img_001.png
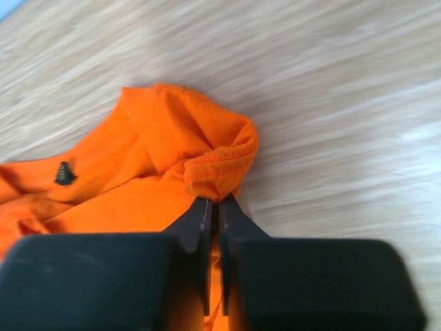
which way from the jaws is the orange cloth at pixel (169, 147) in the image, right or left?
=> left
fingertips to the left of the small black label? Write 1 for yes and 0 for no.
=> 0
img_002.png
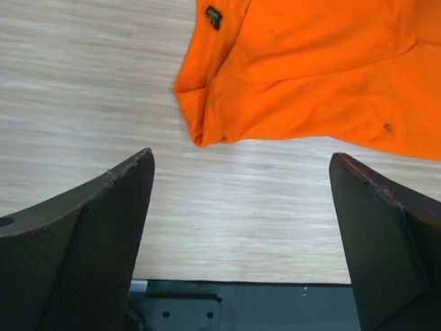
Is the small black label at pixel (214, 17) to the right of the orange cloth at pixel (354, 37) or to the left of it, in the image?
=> left
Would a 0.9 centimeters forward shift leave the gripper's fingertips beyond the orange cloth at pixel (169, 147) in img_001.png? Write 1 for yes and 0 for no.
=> 0
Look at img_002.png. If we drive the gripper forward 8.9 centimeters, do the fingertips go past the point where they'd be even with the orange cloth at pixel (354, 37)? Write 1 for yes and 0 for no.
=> 0
